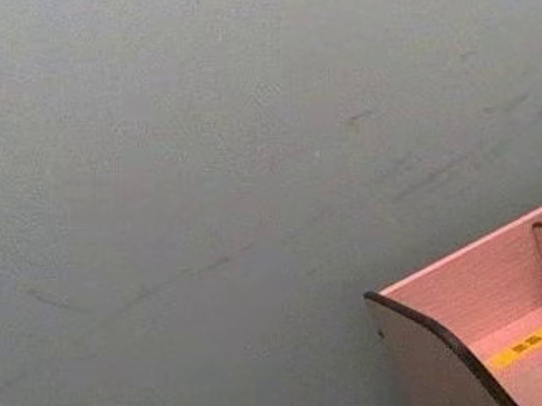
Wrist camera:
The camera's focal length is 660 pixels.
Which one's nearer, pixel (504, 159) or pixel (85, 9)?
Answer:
Pixel (85, 9) is closer.
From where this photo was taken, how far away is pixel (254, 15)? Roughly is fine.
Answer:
Estimated at 37 centimeters.
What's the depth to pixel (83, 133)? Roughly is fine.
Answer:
35 centimeters.
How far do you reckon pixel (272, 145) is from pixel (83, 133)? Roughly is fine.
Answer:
~11 centimeters
